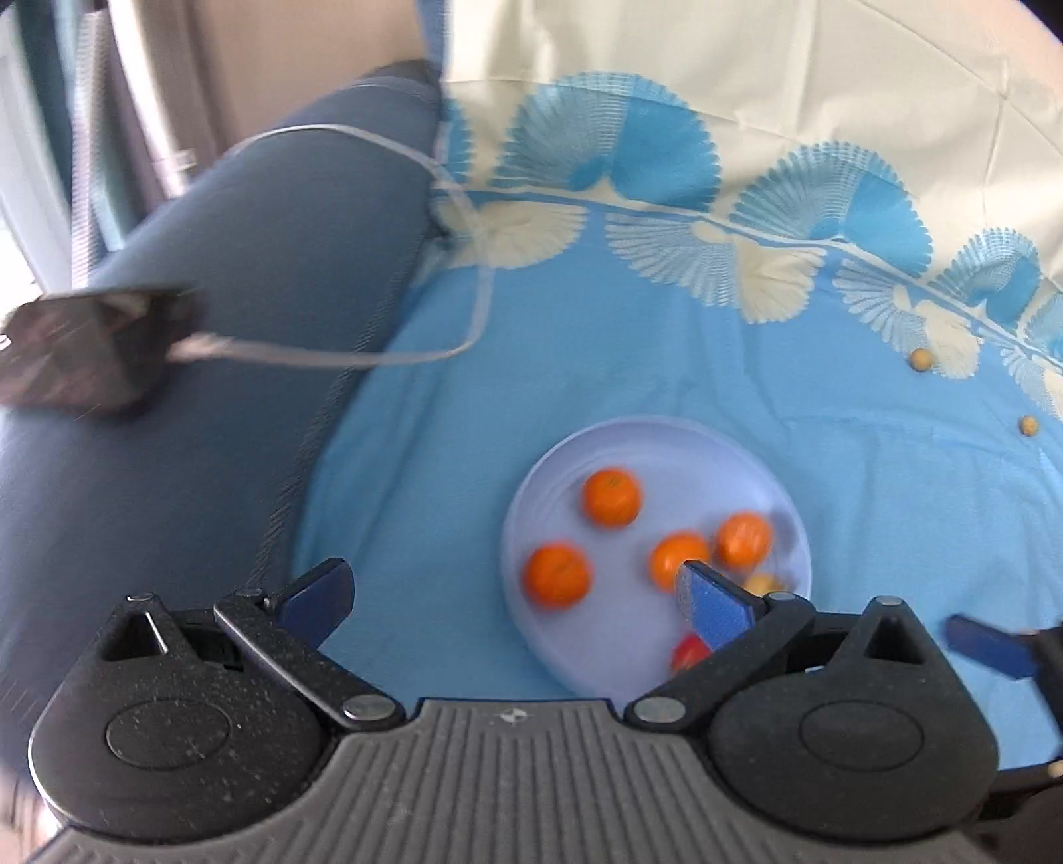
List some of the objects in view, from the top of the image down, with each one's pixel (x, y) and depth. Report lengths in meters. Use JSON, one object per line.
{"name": "blue sofa armrest", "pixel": [313, 239], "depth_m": 0.289}
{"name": "white cable", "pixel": [200, 345], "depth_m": 0.182}
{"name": "small brown nut", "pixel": [921, 359], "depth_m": 0.397}
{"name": "small brown nut", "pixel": [759, 583], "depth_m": 0.264}
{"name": "light purple plate", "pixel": [618, 644], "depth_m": 0.260}
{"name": "red fruit", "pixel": [691, 649], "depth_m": 0.240}

